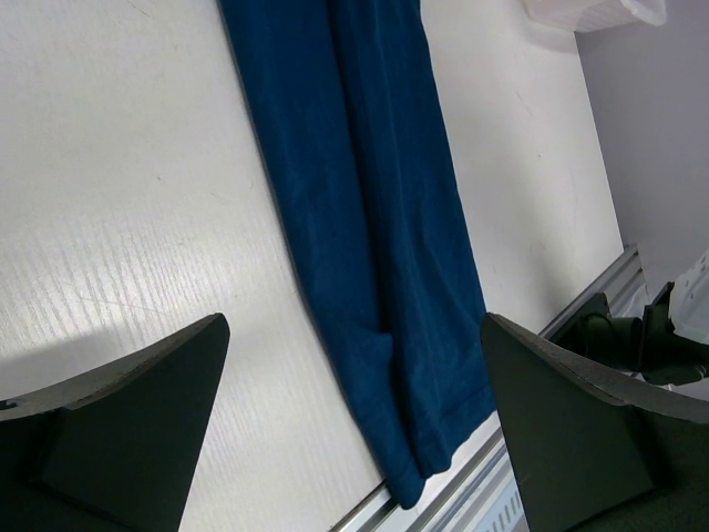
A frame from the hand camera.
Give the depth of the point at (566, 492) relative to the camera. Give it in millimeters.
89 millimeters
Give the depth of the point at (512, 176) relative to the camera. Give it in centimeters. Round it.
46 centimeters
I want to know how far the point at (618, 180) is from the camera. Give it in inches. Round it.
28 inches
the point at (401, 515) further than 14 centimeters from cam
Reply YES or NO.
YES
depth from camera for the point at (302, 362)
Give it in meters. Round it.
0.27 meters
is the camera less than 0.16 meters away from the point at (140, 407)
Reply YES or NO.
YES
